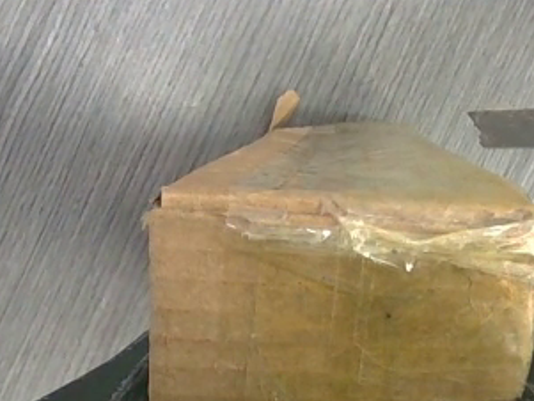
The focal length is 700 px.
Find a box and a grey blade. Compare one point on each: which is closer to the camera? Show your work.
Box: pixel (348, 275), depth ~ 8.6 cm
Grey blade: pixel (526, 126), depth ~ 13.5 cm
Depths: 8.6 < 13.5
Closer to the camera: box
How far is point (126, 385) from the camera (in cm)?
9.5
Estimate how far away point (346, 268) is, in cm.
8.6
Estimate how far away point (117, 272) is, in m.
0.252
